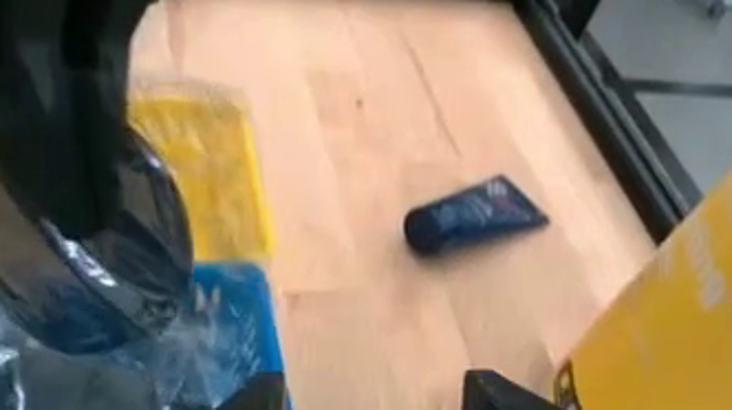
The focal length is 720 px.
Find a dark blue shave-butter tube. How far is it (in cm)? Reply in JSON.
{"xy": [488, 210], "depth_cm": 43.4}
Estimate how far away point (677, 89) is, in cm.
231.4
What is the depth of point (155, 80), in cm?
47.3
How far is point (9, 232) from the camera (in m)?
0.219
